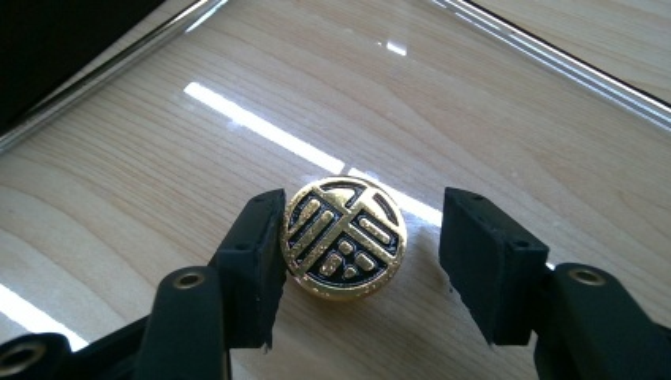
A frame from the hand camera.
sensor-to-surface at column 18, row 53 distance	12.7 cm
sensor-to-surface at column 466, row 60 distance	15.0 cm
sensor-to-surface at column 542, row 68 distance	14.8 cm
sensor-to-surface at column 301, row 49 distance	15.3 cm
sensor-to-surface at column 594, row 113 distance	13.9 cm
